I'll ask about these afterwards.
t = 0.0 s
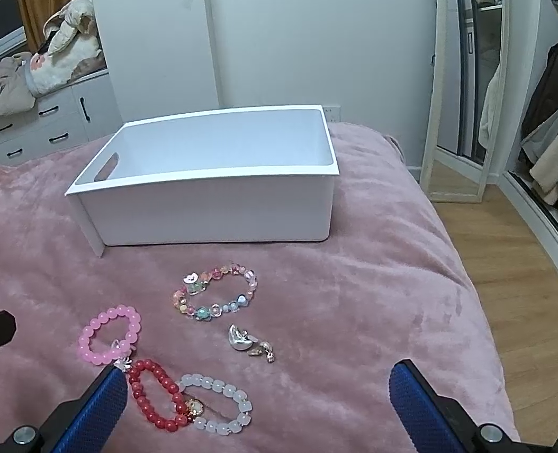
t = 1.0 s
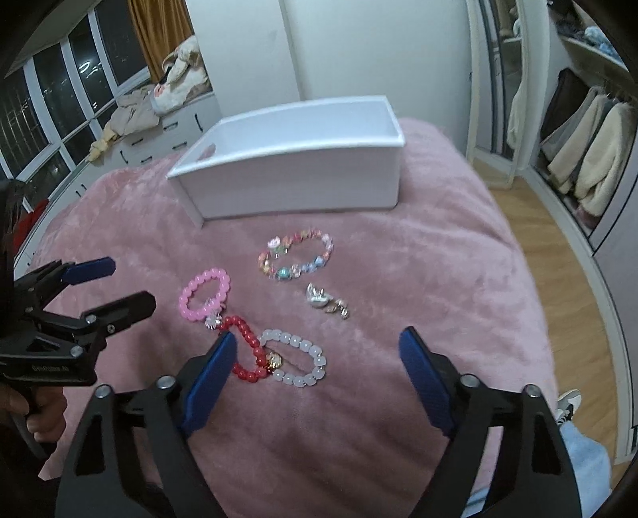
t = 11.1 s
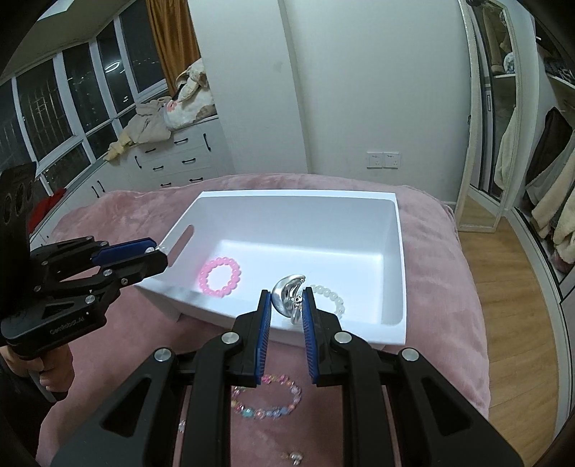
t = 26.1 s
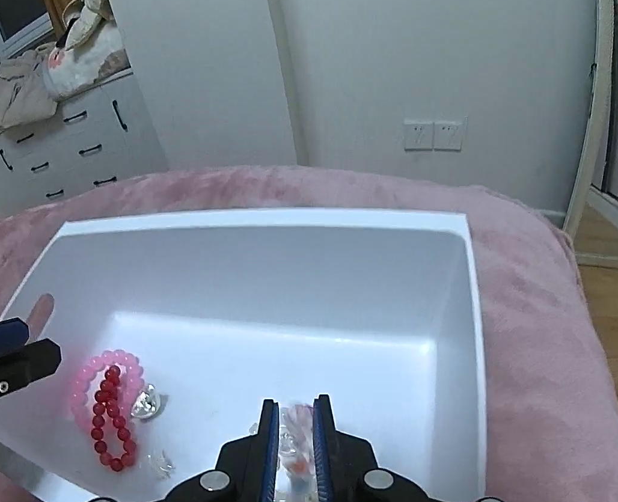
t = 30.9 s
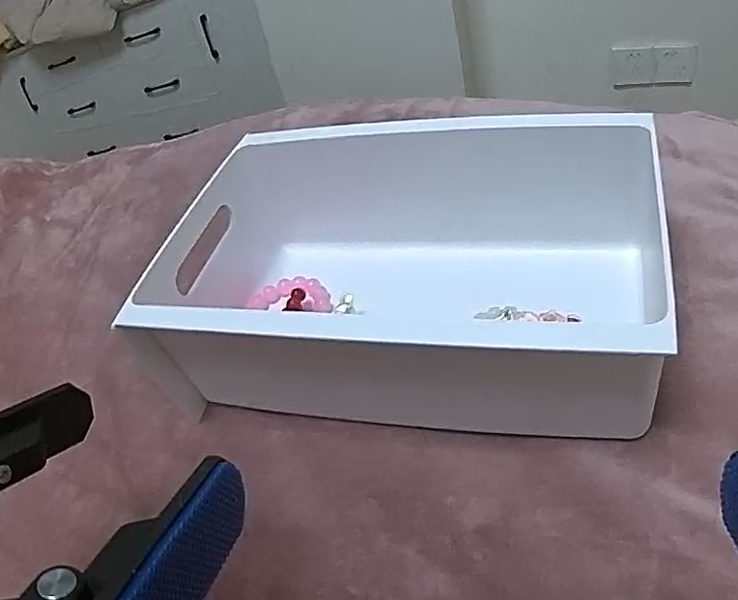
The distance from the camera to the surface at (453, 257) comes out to 42 centimetres.
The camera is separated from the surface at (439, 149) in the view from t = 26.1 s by 104 centimetres.
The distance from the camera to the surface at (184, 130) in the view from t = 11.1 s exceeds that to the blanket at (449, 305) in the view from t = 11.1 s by 109 centimetres.
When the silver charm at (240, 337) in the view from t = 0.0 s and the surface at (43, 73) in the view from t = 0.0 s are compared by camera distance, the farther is the surface at (43, 73) in the view from t = 0.0 s.
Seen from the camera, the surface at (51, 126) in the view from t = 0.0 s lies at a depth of 136 centimetres.
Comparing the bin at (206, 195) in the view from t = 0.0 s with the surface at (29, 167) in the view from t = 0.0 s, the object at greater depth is the surface at (29, 167) in the view from t = 0.0 s.
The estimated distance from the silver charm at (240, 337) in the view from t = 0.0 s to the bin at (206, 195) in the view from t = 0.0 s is 14 centimetres.
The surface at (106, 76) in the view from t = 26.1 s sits 112 centimetres from the camera.
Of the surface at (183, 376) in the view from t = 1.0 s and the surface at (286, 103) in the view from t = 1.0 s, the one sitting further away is the surface at (286, 103) in the view from t = 1.0 s.
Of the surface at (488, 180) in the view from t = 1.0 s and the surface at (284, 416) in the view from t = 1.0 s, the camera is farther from the surface at (488, 180) in the view from t = 1.0 s.
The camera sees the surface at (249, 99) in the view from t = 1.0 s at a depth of 89 centimetres.
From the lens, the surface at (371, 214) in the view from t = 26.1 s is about 20 centimetres away.
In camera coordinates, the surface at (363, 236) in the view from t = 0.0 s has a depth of 35 centimetres.
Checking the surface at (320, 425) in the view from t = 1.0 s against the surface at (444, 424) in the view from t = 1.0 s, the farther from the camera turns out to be the surface at (320, 425) in the view from t = 1.0 s.
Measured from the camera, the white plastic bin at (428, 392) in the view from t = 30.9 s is 30 centimetres away.
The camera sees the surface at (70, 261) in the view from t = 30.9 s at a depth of 57 centimetres.
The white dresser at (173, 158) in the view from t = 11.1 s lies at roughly 148 centimetres from the camera.
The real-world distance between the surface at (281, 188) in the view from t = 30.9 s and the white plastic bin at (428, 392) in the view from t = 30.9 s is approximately 22 centimetres.
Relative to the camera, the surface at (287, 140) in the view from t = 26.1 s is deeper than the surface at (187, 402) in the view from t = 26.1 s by 72 centimetres.
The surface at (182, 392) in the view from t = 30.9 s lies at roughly 37 centimetres from the camera.
